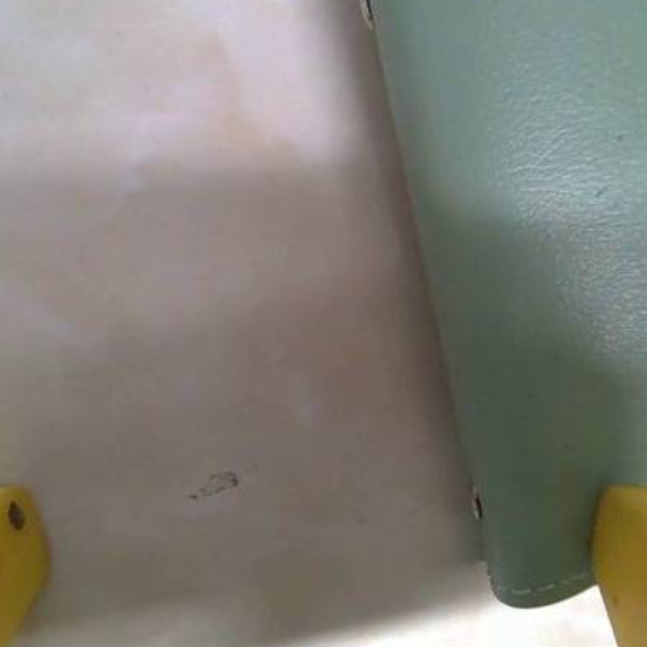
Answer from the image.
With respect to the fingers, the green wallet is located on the right.
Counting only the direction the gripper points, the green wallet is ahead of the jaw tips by 1.4 cm.
